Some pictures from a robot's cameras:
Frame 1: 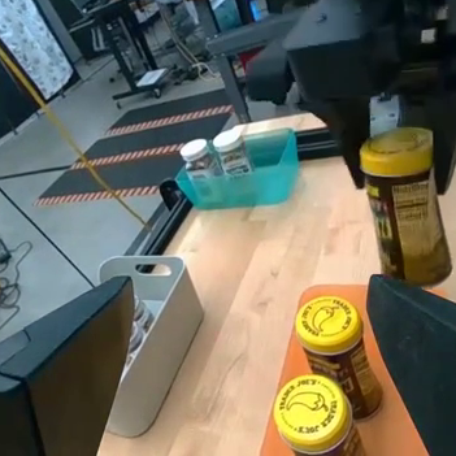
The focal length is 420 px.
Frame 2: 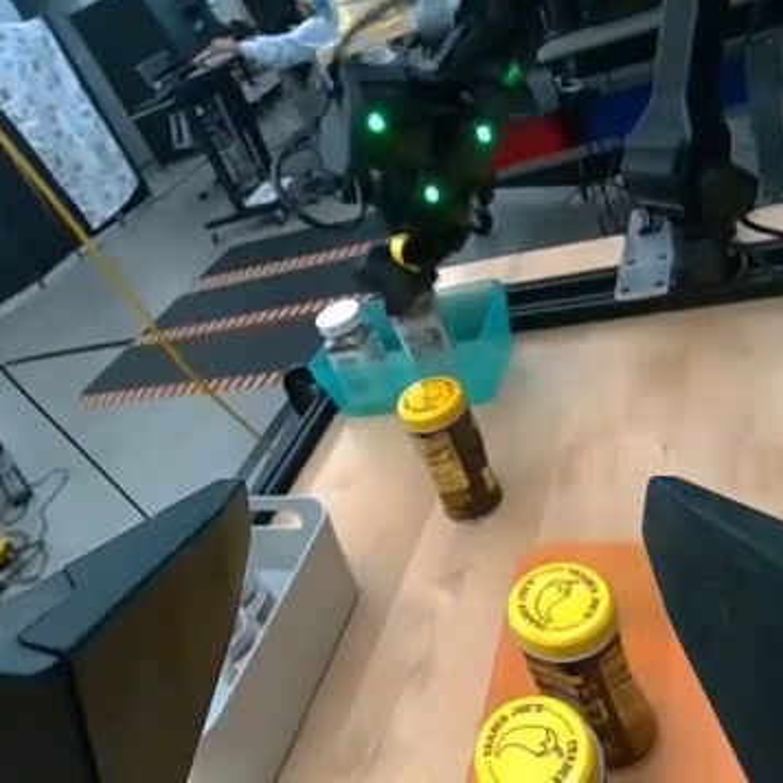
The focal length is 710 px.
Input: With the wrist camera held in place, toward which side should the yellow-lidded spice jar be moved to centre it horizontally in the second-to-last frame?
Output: Left.
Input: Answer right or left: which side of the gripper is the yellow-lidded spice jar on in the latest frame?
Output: Right.
